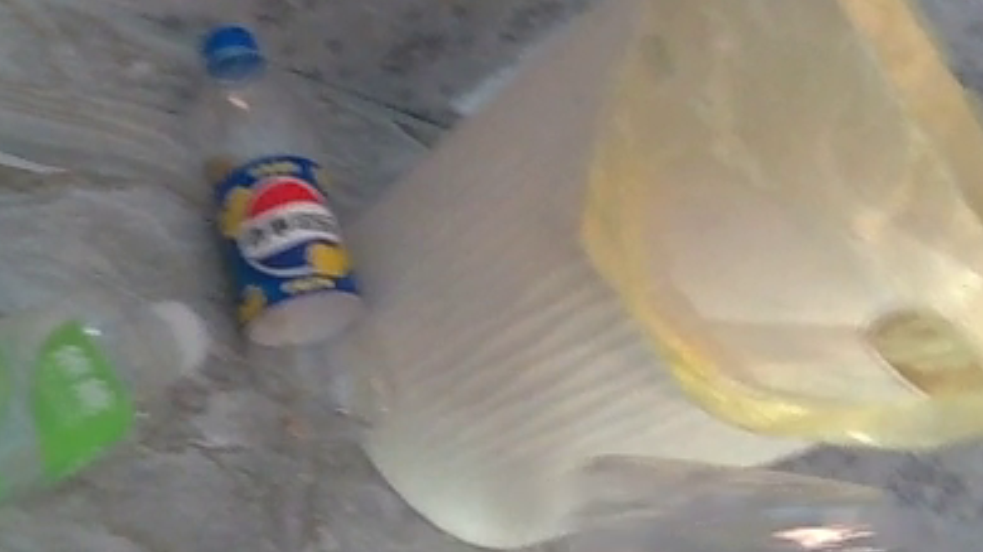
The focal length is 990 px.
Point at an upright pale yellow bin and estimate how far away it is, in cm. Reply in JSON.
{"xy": [525, 386], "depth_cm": 44.9}
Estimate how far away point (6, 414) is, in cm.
31.7
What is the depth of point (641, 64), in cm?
37.8
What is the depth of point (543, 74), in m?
0.446
